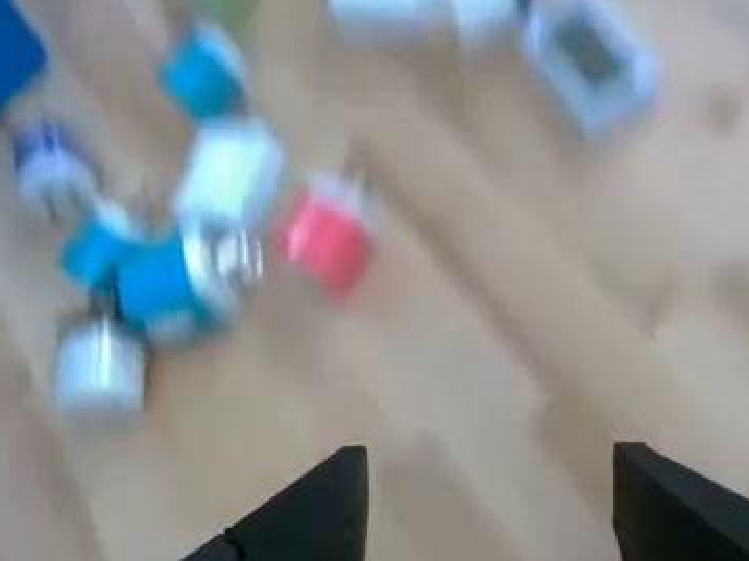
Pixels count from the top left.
lateral gap from the gripper to the blurred pink block at (324,234) - 5.7 cm to the left
fingertip advance needed to reach the blurred pink block at (324,234) - 17.4 cm
Camera frame vertical offset sign from the tool axis for the blurred pink block at (324,234) - up
